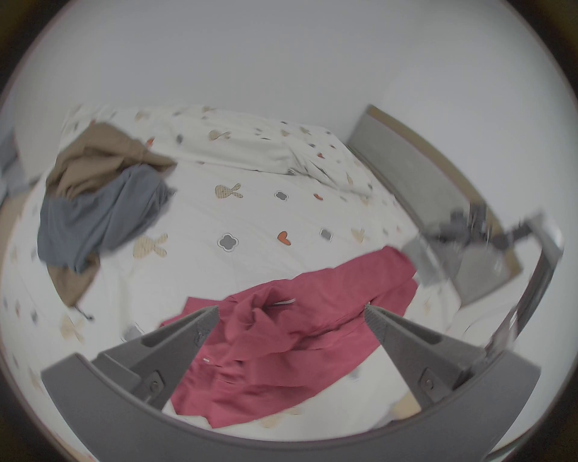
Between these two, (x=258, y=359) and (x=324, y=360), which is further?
(x=324, y=360)

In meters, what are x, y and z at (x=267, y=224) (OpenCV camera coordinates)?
(-0.056, -0.019, 0.414)

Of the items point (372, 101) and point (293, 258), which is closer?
point (293, 258)

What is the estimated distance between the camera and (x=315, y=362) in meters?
0.207

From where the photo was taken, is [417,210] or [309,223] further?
[417,210]

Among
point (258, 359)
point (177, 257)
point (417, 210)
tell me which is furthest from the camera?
point (417, 210)

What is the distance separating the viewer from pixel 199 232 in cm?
33.0

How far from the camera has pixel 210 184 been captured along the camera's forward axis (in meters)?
0.429

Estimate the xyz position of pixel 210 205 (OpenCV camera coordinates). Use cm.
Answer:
(-20.6, -6.8, 38.5)

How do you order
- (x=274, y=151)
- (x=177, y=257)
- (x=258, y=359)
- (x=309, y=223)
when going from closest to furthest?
(x=258, y=359)
(x=177, y=257)
(x=309, y=223)
(x=274, y=151)

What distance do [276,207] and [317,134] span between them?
76.3cm

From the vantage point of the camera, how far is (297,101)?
2.665 ft

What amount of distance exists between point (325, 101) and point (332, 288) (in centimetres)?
116.5

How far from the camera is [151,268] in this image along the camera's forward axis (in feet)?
0.791

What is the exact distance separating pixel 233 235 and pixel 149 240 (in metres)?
0.195

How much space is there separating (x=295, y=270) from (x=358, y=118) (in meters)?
1.376

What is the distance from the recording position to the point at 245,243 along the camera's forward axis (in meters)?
0.357

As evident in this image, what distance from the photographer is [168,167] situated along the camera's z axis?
0.410m

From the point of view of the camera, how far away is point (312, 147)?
31.27 inches

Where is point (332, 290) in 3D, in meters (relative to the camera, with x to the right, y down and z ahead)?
(0.099, 0.134, 0.332)

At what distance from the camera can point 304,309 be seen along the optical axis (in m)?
0.286

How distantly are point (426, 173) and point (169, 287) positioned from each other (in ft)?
4.170

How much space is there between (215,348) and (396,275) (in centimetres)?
47.1
